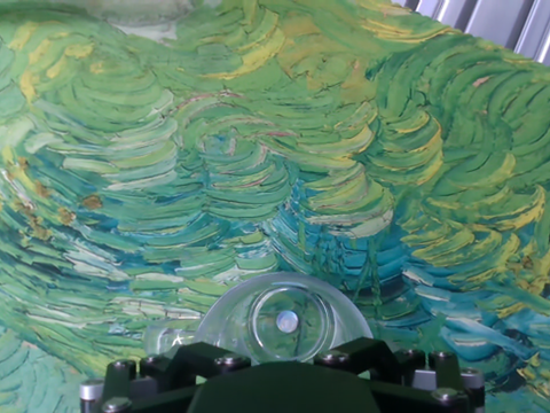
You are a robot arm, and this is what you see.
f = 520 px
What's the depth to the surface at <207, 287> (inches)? 14.9 inches
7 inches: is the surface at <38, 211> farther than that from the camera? yes
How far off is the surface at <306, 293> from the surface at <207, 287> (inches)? 2.8 inches
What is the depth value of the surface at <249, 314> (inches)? 14.7 inches
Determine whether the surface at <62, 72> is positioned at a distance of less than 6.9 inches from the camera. no
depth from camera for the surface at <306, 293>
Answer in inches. 14.7 inches
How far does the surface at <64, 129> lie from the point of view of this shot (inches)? 15.3 inches
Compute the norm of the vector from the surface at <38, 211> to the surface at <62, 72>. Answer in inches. 4.1 inches
